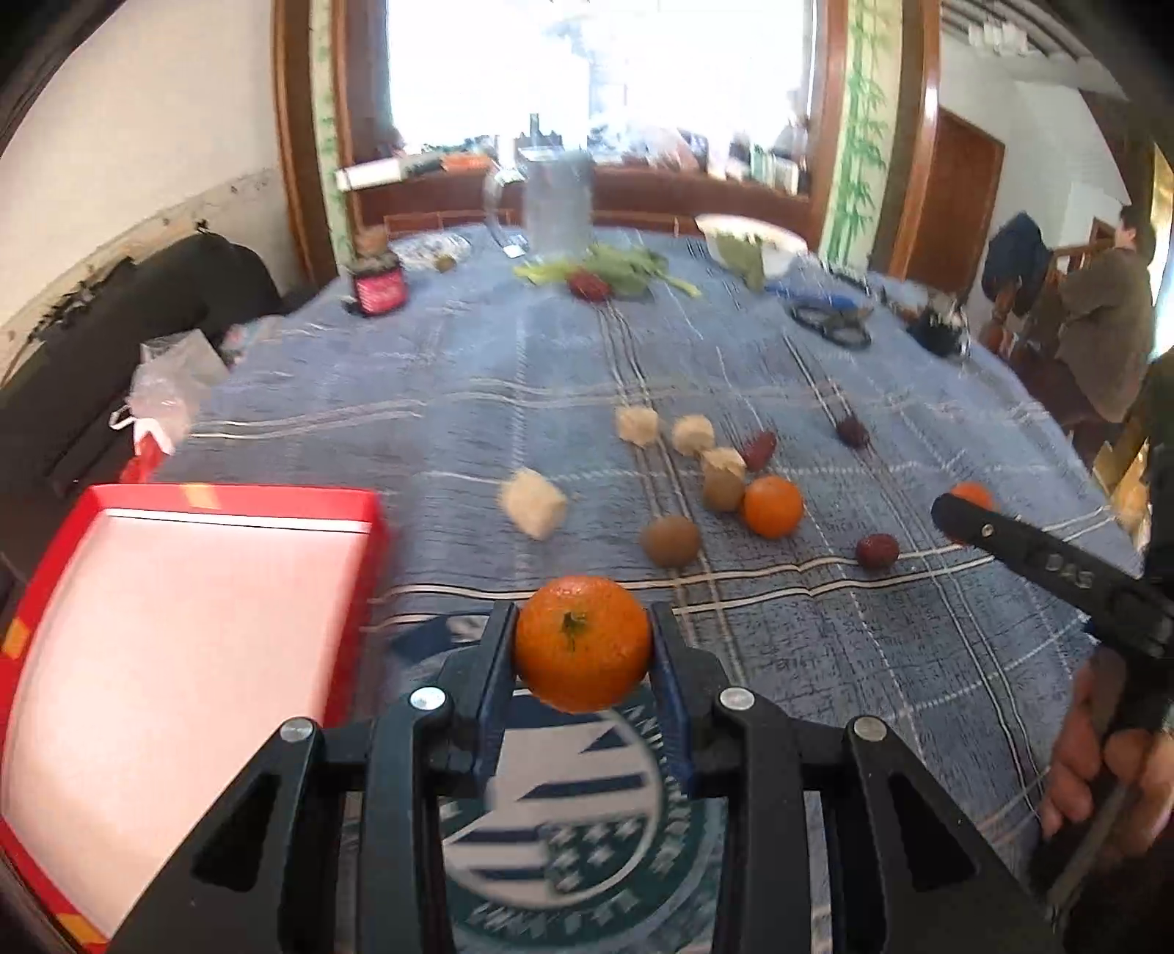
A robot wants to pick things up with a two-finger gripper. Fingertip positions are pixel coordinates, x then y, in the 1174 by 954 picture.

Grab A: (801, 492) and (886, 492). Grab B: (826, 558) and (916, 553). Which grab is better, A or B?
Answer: B

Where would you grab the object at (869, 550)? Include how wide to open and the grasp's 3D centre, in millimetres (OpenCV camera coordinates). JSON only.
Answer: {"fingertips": [[864, 530], [886, 583]], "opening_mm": 36, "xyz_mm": [154, 31, 202]}

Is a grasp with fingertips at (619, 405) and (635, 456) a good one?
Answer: Yes

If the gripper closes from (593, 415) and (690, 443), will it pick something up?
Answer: No

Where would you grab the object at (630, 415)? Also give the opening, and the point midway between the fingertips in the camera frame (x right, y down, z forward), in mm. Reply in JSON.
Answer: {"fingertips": [[607, 451], [668, 410]], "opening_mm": 57, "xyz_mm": [34, -40, 265]}

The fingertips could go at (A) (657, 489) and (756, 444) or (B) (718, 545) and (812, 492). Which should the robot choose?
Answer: B

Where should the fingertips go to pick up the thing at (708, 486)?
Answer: [[729, 444], [779, 553]]

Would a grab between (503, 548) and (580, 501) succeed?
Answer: Yes

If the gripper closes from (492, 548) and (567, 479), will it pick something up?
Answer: Yes

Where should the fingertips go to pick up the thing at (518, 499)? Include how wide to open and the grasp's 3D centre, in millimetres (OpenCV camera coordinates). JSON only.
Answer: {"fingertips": [[496, 538], [566, 491]], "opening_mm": 44, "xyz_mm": [-24, 8, 216]}

